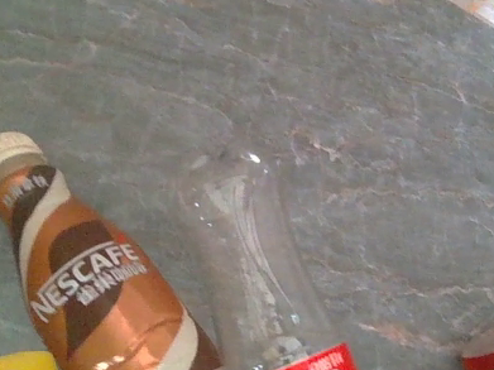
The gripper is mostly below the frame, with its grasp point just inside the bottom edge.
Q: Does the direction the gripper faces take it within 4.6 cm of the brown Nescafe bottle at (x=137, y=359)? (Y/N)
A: N
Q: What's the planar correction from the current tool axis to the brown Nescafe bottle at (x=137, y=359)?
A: Go 2.6 in to the left and 3.1 in down.
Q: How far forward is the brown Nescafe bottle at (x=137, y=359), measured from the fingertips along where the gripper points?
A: I'd say 3.0 in.
